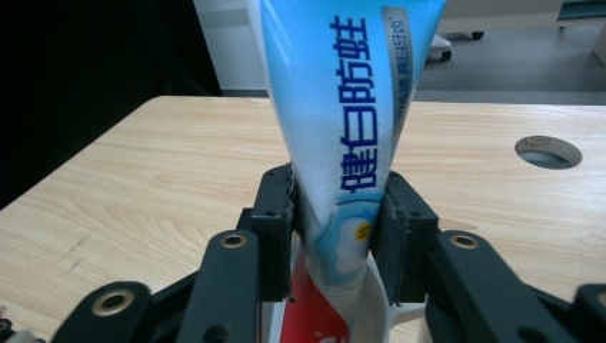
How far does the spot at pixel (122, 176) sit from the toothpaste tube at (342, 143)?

36.8 centimetres

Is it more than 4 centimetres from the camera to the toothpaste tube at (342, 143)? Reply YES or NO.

YES

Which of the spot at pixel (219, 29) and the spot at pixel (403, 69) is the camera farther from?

the spot at pixel (219, 29)

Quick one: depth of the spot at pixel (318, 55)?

7.0 centimetres

